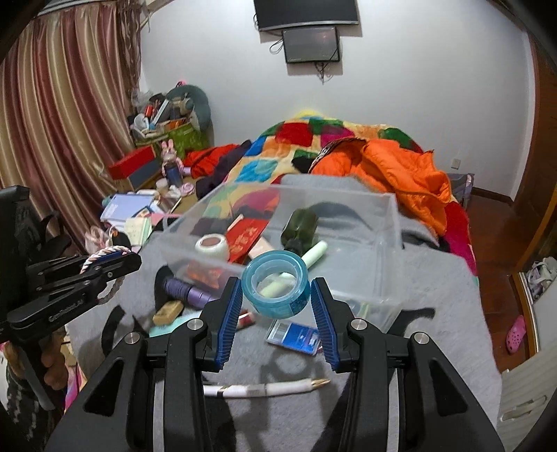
Tell me the distance between the camera and pixel (347, 359).
6.2 centimeters.

I'd like the distance from the camera to pixel (259, 154).
76.4 centimeters.

how far pixel (97, 188) from pixel (347, 359)
197.3 centimeters.

